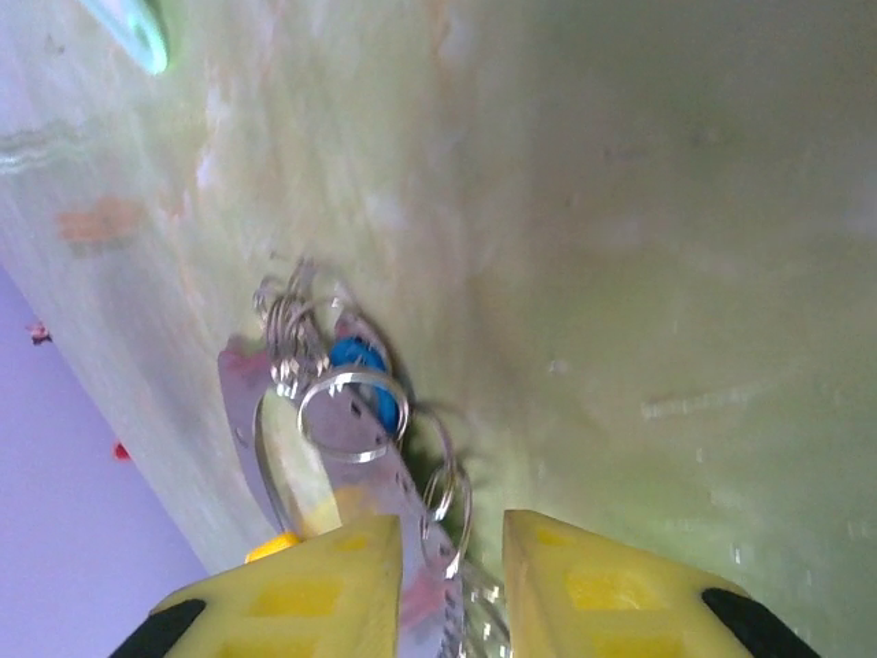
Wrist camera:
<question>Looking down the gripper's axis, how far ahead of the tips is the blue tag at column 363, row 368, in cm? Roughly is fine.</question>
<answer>3 cm</answer>
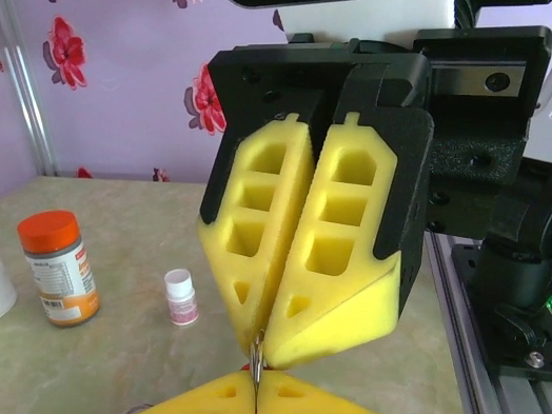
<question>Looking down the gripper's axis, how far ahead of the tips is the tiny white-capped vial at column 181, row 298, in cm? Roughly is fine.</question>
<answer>25 cm</answer>
